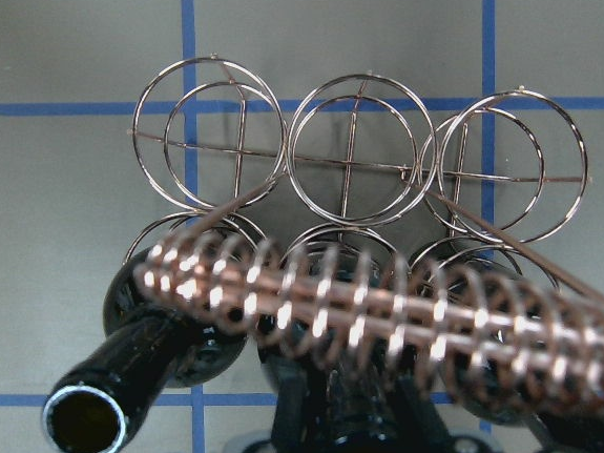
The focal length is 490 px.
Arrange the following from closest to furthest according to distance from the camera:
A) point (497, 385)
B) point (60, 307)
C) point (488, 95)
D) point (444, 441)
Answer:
point (444, 441), point (497, 385), point (488, 95), point (60, 307)

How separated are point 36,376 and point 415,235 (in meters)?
0.34

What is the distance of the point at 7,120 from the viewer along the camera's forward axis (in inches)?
15.65

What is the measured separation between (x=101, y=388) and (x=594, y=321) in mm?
157

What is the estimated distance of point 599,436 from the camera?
0.14 metres

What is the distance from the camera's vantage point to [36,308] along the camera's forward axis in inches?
16.05

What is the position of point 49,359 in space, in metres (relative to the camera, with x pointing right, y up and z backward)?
(-0.210, -0.111, -0.410)

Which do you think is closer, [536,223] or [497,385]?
[497,385]

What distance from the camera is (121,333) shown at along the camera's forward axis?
0.637 ft

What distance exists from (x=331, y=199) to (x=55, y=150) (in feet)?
0.74

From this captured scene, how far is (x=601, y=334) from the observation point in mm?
148

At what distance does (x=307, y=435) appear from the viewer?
120mm

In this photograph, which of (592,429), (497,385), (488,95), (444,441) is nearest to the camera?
(444,441)

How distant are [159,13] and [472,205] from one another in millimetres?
292

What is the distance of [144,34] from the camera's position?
1.271 feet

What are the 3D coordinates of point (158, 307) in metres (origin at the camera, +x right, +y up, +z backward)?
(-0.064, -0.036, -0.220)

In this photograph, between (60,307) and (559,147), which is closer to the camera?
(559,147)

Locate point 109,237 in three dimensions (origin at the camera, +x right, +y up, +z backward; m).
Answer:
(-0.156, -0.009, -0.401)

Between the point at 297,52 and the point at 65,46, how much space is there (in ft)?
0.61

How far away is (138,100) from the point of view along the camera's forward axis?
39.2 centimetres

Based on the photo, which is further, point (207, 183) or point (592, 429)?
point (207, 183)

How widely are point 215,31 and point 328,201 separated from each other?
161 mm

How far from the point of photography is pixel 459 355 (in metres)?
0.19
